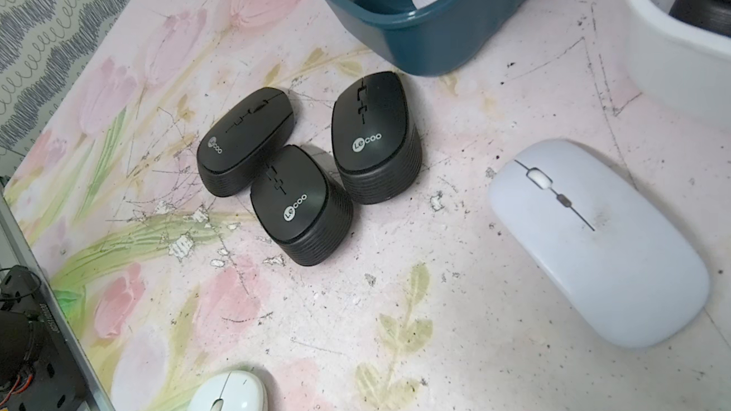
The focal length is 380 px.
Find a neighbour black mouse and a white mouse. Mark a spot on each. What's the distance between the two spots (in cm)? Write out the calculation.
Neighbour black mouse: at (251, 131), depth ≈ 29.6 cm
White mouse: at (623, 264), depth ≈ 17.2 cm
Gap across the image ≈ 22.9 cm
Depth gap = 29.6 - 17.2 = 12.4 cm
Straight-line distance = sqrt(gap across the image^2 + depth gap^2) = sqrt(22.9^2 + 12.4^2) = 26.0 cm
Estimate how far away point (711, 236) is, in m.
0.182
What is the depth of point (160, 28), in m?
0.451
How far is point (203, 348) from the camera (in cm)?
28.7
